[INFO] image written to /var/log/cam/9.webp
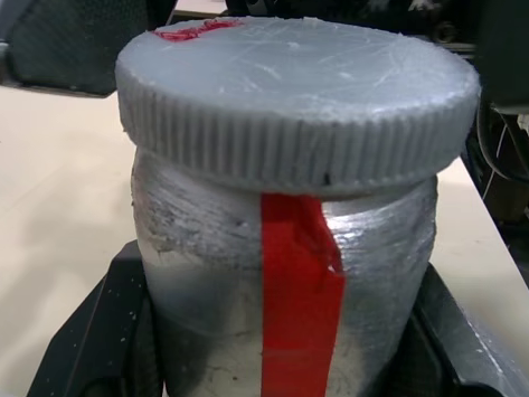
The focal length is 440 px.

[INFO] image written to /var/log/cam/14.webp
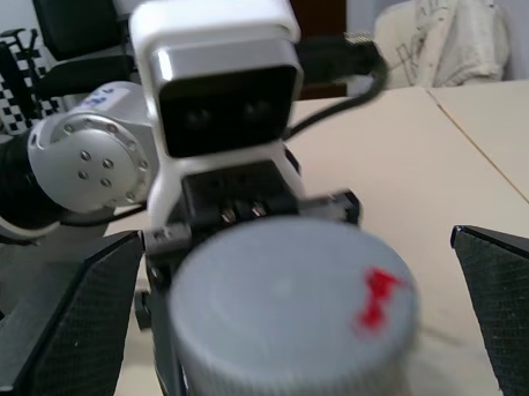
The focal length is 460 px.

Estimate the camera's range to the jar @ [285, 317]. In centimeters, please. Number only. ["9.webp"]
5.8

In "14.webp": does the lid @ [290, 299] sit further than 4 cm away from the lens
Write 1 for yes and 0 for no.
1

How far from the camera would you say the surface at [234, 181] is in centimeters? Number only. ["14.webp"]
15.8

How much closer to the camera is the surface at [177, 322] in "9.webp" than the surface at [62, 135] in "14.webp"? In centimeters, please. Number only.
16.7

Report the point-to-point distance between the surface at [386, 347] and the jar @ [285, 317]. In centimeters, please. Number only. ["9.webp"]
1.8

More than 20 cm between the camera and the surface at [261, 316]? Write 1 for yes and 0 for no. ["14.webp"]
0

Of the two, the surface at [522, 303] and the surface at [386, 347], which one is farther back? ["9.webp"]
surface at [522, 303]

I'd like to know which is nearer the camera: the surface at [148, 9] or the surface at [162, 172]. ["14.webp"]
surface at [148, 9]

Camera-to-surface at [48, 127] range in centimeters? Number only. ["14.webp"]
23.5

